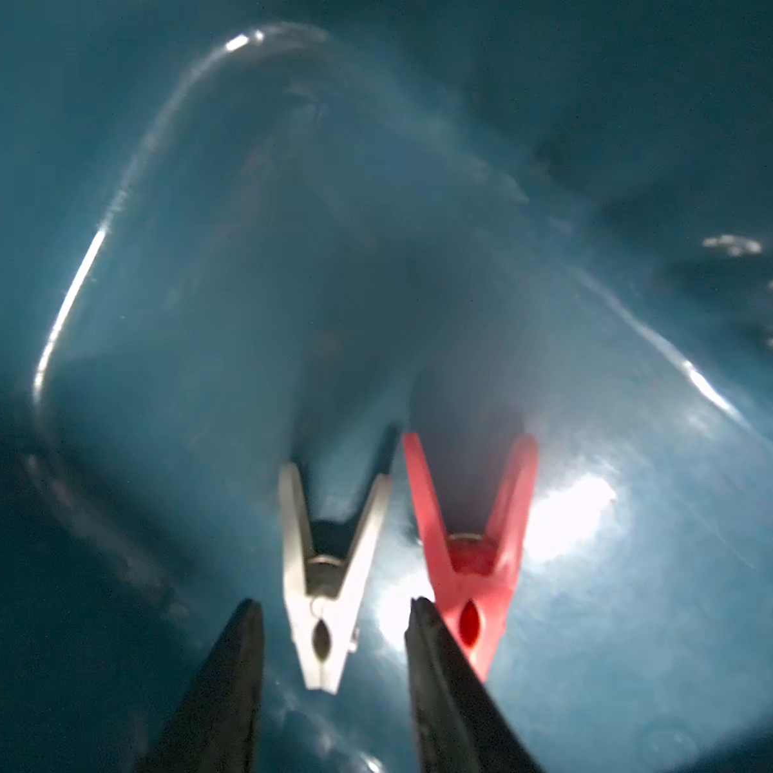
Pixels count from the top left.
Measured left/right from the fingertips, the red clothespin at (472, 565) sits 1.3 in right.
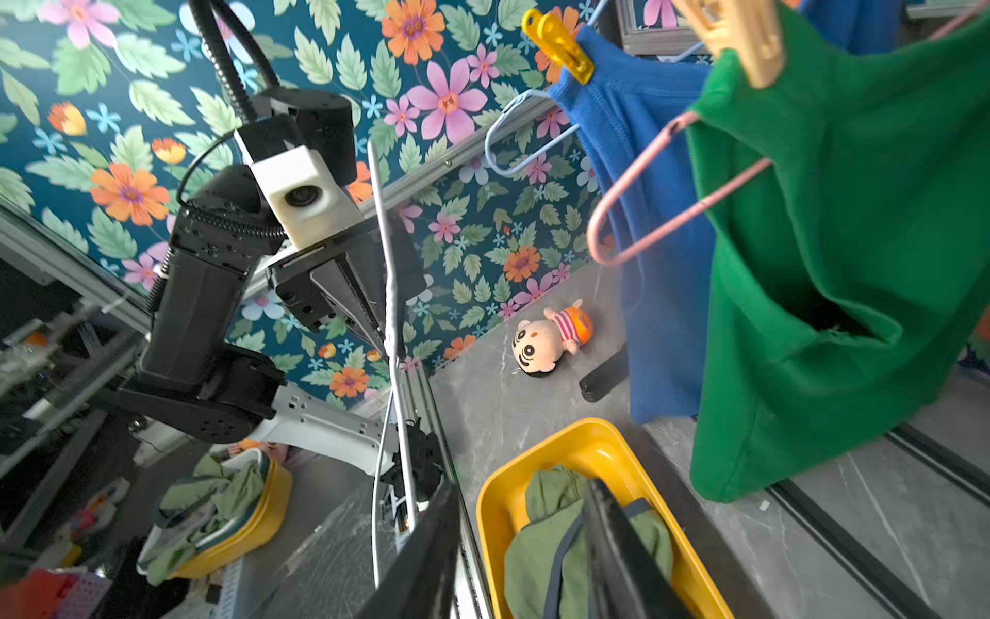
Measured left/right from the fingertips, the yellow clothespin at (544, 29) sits 0.7 in right.
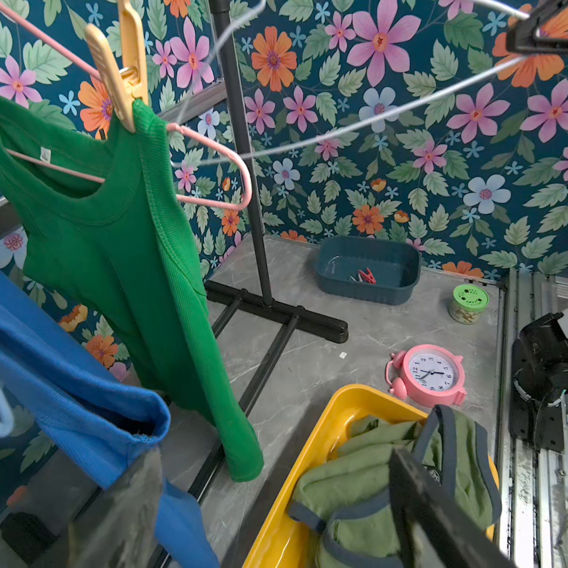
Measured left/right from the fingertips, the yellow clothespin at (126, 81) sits 3.5 in left.
